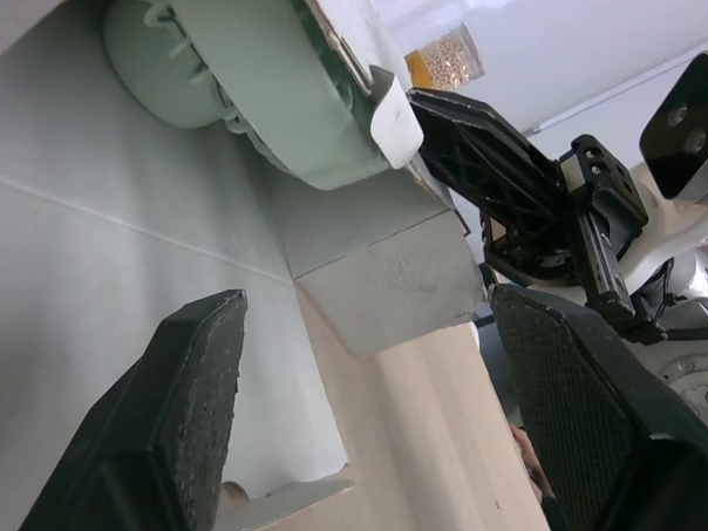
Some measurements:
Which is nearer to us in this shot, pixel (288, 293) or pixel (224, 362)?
Pixel (224, 362).

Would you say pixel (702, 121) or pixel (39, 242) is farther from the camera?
Pixel (702, 121).

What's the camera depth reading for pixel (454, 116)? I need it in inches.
6.3 inches.

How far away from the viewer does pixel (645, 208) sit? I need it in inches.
7.0 inches.

